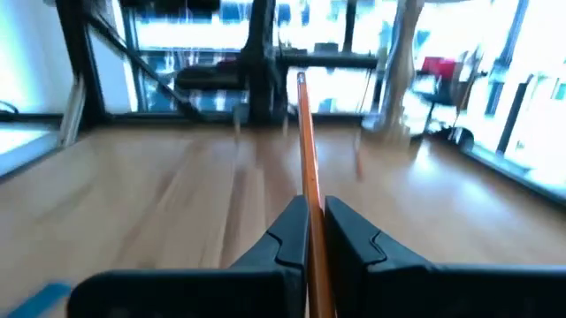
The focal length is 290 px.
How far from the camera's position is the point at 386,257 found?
0.063m

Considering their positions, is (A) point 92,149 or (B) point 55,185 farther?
(A) point 92,149

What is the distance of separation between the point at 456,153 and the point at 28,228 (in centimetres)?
65.2

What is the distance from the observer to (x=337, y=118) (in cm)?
71.2

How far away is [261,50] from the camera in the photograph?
60.5 centimetres

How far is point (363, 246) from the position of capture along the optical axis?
6.8 cm

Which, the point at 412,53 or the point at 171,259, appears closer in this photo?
the point at 171,259

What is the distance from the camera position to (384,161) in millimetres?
500

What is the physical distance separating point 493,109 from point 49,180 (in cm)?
426.0

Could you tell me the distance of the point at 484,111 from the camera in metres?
3.536

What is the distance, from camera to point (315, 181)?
11.2 centimetres

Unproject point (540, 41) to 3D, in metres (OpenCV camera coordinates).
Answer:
(2.881, -1.346, 3.258)

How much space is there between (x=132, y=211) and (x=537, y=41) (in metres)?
4.440

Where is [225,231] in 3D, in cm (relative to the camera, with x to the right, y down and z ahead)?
(-6.8, 7.7, 30.6)

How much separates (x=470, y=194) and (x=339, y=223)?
15.80 inches

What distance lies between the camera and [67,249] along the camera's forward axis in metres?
0.273

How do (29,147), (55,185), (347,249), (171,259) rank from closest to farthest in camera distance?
(347,249), (171,259), (55,185), (29,147)
